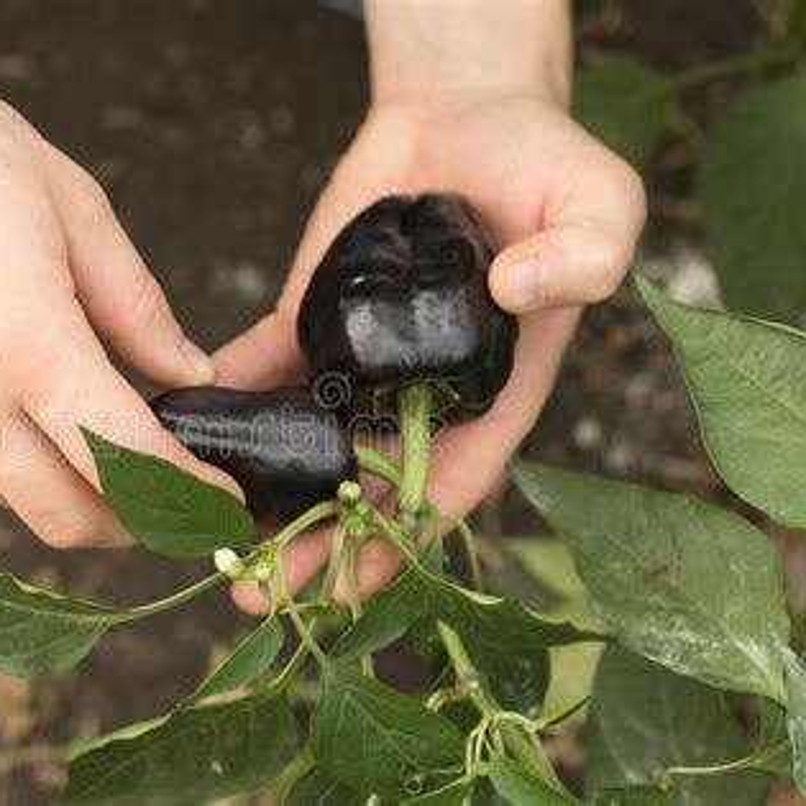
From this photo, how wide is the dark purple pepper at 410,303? Probably around 6.5 cm.
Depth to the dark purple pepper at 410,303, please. It's 74.4 cm away.
